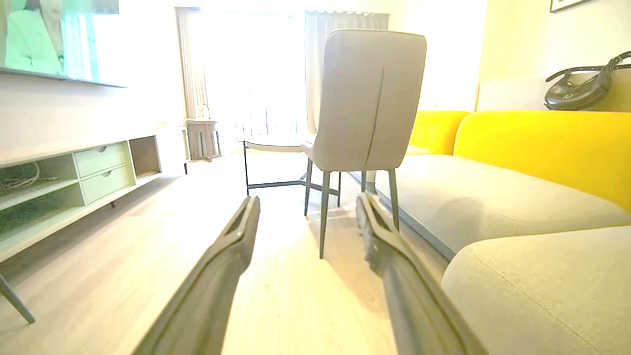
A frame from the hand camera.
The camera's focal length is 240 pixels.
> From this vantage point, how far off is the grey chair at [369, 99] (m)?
0.92 m
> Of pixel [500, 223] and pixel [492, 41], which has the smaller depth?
pixel [500, 223]
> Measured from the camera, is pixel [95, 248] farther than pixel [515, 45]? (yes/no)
no
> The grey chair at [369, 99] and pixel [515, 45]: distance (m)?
2.18 m
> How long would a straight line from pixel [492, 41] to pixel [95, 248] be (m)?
3.28 m
